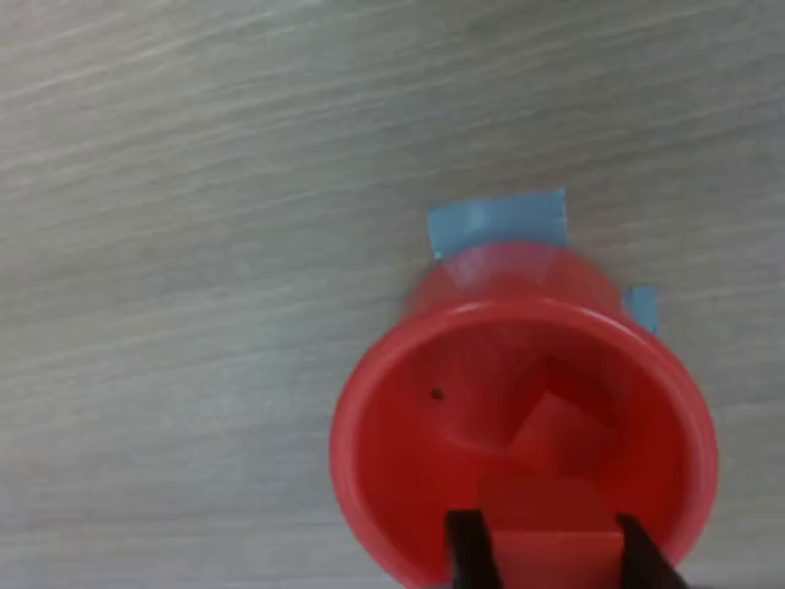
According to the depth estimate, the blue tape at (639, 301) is 0.243 m from the camera.
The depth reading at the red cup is 0.249 m.
